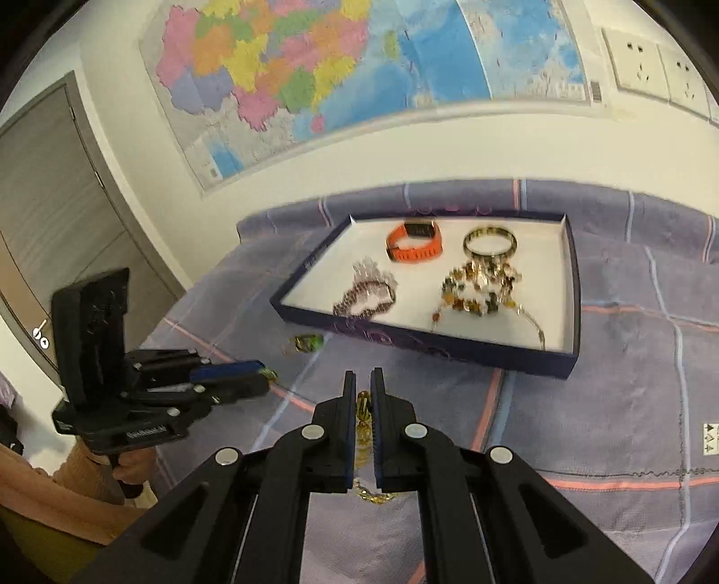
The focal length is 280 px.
Range to the surface at [329, 364] (meters)? Return JSON. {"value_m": 0.246}
From the surface at [382, 497], how far is the surface at [577, 316] (meters)? Return JSON. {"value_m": 0.182}
Which of the surface at [129, 255] and the surface at [556, 279] is the camera farther from? Return JSON. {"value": "surface at [129, 255]"}
I need the actual distance from the surface at [259, 299] to the surface at [129, 255], not the on-screen one. Answer in meters. Return JSON. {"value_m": 1.224}
